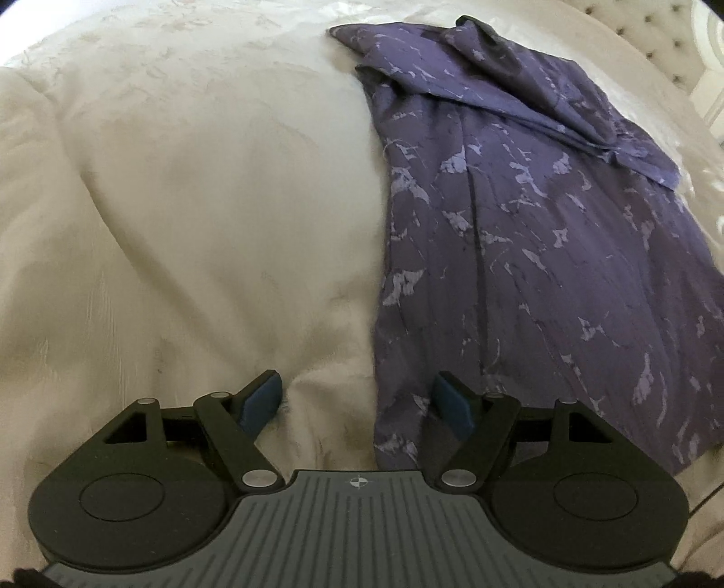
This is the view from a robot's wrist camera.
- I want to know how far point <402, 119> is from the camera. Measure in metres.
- ~0.232 metres
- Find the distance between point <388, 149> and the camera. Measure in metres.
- ~0.216 metres
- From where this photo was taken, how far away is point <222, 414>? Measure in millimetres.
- ~88 millimetres
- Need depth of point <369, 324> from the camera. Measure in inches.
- ~6.4 inches
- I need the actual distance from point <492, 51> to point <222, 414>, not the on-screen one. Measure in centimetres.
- ~42.0 centimetres
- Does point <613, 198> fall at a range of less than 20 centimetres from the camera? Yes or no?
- no
